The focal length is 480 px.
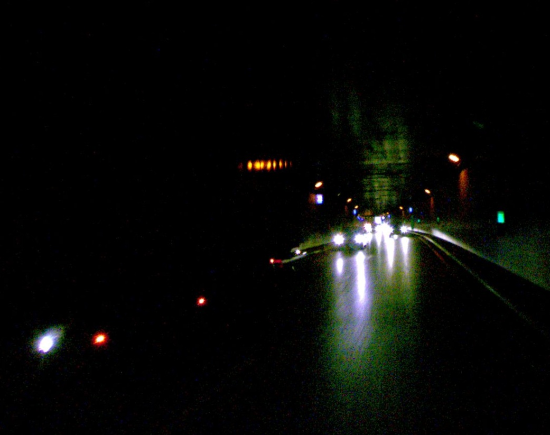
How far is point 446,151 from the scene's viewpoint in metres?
19.9

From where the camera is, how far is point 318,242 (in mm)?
33777

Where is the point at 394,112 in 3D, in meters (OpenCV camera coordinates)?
(3.10, -2.82, 12.61)

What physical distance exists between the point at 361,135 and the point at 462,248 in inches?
369

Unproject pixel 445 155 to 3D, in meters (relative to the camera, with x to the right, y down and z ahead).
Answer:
(7.57, -2.88, 20.93)

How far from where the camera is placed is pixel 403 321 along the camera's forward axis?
7692 millimetres

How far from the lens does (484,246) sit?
15.5m

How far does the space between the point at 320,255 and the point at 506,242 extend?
15.0 m

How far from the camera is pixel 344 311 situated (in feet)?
30.2

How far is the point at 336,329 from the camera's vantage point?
7.63 m

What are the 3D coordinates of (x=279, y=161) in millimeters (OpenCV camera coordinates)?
(80, -1031, 9177)

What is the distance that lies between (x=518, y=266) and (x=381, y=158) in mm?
12583

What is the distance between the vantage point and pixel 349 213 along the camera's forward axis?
5623 centimetres

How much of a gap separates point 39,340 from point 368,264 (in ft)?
52.5

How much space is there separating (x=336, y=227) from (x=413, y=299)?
3320 centimetres

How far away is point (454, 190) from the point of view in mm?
25659

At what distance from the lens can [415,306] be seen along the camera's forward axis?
8.99 metres

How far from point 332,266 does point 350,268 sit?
5.40 feet
